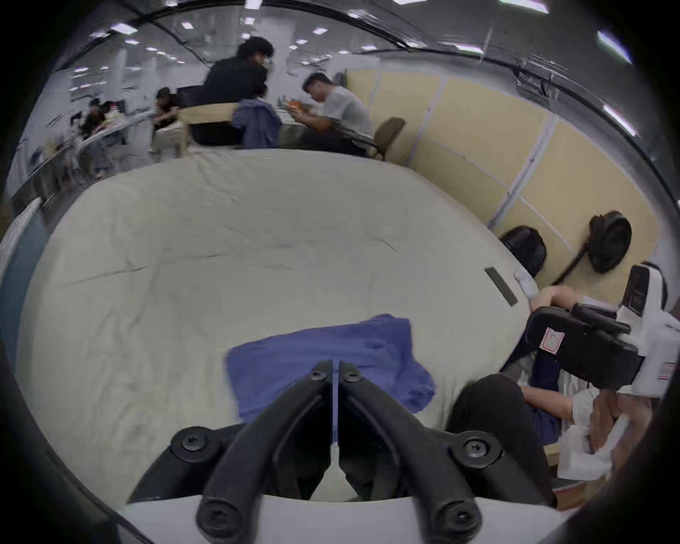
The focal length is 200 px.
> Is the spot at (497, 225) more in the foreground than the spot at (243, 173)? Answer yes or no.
no
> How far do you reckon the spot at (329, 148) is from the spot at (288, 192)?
roughly 100.9 centimeters
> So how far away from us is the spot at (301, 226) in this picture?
roughly 46.6 centimeters
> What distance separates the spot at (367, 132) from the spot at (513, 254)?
roughly 130.3 centimeters
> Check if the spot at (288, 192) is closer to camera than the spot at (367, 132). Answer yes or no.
yes
